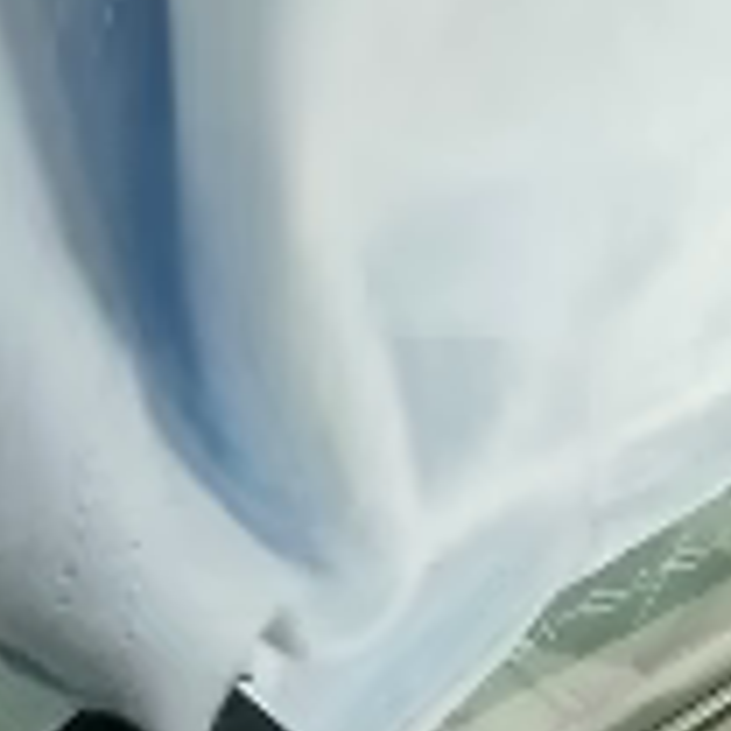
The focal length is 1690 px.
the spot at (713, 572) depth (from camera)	15.8 in
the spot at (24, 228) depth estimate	6.1 in
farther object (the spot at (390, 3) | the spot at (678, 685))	The spot at (678, 685)
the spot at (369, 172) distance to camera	7.3 in
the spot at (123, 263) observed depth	6.5 in
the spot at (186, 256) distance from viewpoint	6.7 in
